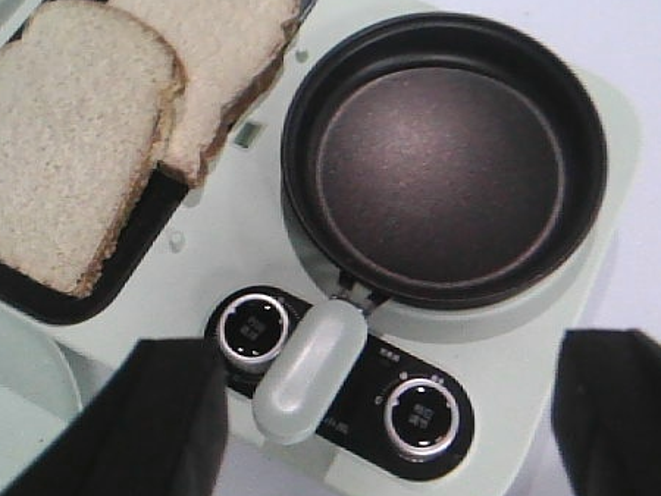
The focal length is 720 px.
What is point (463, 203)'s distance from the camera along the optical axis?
1.213 feet

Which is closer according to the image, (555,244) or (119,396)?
(119,396)

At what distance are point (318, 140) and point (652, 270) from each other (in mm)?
209

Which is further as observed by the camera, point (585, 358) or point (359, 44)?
point (359, 44)

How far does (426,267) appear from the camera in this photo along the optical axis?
1.159 feet

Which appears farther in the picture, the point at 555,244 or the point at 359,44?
the point at 359,44

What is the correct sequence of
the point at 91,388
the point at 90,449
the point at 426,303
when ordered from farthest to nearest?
the point at 91,388, the point at 426,303, the point at 90,449

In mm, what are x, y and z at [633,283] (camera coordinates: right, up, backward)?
(175, -21, -413)

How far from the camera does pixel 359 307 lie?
13.62 inches

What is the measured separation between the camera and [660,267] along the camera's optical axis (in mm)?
415

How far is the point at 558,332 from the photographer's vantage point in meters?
0.344

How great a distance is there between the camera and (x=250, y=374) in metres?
0.339

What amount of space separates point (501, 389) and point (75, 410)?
0.217m

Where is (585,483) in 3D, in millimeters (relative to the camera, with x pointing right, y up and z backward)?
(33, -31, -96)

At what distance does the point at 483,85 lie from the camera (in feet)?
1.286

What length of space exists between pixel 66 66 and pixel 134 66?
0.116ft

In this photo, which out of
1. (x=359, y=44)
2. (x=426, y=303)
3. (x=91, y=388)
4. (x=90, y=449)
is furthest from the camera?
(x=91, y=388)

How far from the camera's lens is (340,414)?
33.3cm

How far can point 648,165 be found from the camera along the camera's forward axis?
437mm

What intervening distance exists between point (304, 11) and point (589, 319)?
0.239m

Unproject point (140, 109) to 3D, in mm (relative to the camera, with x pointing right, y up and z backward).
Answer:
(-92, 67, -352)

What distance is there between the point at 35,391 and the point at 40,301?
6.4 cm

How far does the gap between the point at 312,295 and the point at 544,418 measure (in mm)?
143
